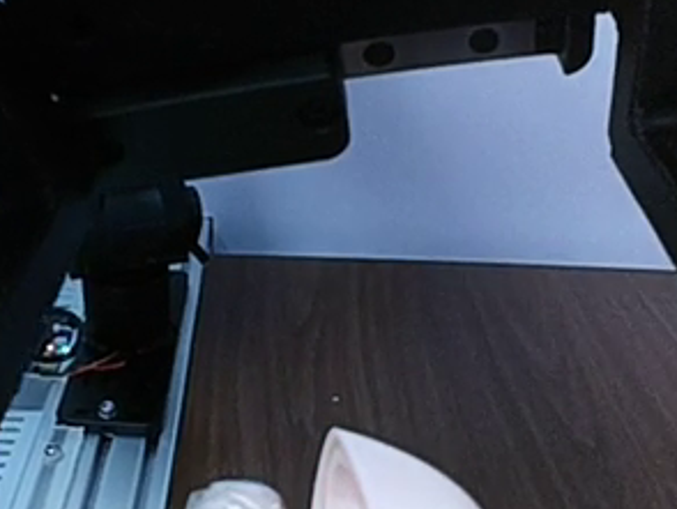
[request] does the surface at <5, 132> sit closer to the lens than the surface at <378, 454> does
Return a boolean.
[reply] false
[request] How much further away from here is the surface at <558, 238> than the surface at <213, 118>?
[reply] approx. 62.5 cm
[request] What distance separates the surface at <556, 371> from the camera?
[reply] approx. 57.3 cm
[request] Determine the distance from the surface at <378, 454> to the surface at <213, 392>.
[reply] approx. 44.5 cm
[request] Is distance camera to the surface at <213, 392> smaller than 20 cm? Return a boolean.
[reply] false
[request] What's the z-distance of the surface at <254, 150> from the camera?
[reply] approx. 13.7 cm
